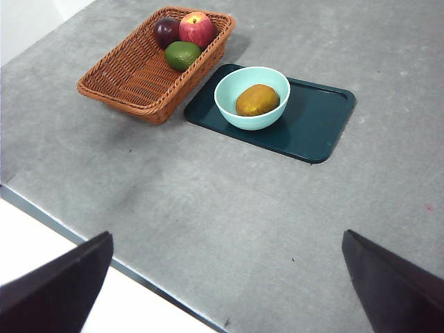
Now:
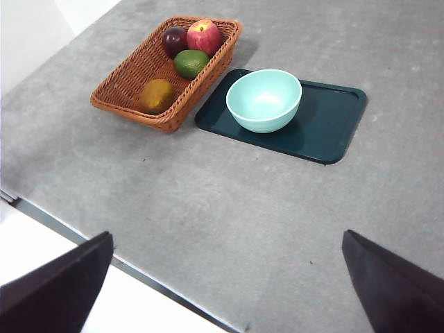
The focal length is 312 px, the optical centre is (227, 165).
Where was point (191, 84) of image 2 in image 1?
[181, 77]
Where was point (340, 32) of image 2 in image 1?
[333, 33]
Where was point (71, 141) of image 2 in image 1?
[55, 128]
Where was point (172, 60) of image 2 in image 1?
[163, 50]
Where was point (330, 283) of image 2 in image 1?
[311, 280]
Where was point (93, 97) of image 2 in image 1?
[80, 84]
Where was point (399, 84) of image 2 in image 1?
[388, 88]
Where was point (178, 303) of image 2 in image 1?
[159, 296]
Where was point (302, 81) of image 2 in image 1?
[292, 80]
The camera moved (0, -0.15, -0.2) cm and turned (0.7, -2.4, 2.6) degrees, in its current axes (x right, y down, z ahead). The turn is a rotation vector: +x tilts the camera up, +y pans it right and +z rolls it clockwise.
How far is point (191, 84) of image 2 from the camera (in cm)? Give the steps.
In image 1: (181, 77)
Lens distortion: small
Without the rotation = (181, 77) rotated by (-0.7, 2.4, -2.6) degrees = (191, 83)
Shift in y = 83 - 84 = -1 px, too small to triangulate
Estimated depth ~ 54.2 cm
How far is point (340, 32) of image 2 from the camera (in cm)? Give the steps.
In image 1: (333, 33)
Lens distortion: small
Without the rotation = (333, 33) rotated by (-0.7, 2.4, -2.6) degrees = (341, 31)
Shift in x = 341 - 340 = 1 px, too small to triangulate
Estimated depth ~ 64.2 cm
